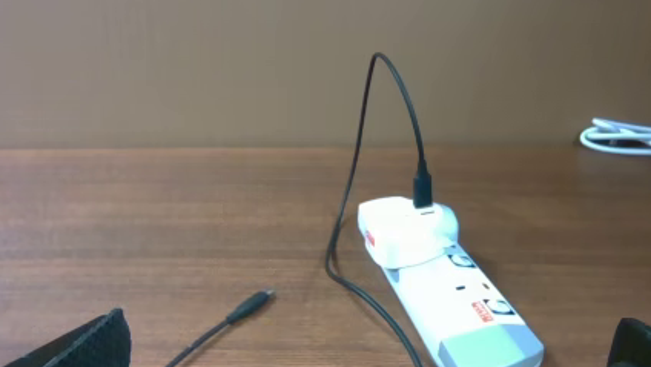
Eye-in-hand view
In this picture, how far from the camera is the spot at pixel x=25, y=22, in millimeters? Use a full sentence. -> The spot at pixel x=25, y=22 is at a depth of 586 mm.
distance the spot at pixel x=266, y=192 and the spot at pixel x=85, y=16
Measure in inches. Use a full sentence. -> The spot at pixel x=85, y=16 lies at a distance from the spot at pixel x=266, y=192 of about 11.6 in.
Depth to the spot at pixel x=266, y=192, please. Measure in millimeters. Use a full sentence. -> The spot at pixel x=266, y=192 appears at a camera distance of 536 mm.
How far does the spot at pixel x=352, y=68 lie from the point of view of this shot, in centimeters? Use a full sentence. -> The z-distance from the camera to the spot at pixel x=352, y=68 is 59.6 cm.
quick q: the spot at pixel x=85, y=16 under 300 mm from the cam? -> no
